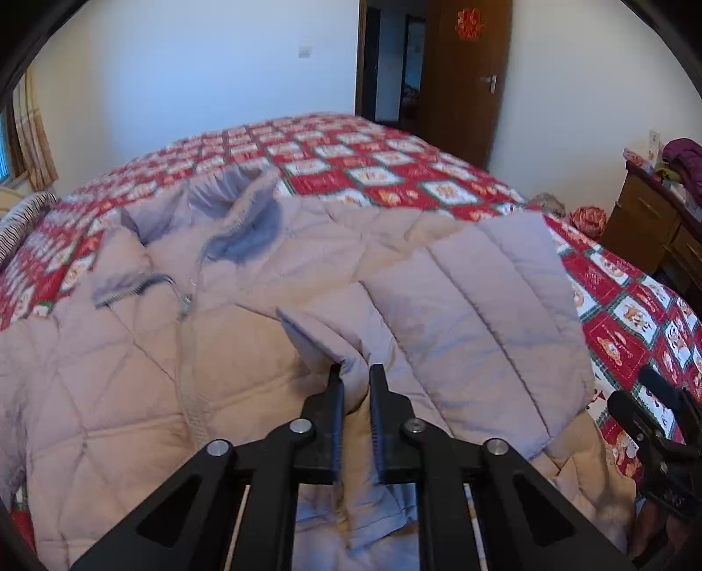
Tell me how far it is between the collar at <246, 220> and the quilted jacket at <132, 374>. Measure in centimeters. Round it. 18 cm
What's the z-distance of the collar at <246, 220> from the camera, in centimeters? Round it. 24 cm
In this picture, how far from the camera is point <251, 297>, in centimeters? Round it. 19 cm
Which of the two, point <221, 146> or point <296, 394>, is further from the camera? point <221, 146>
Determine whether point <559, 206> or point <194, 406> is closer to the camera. point <194, 406>
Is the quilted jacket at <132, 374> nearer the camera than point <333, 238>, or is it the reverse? the quilted jacket at <132, 374>
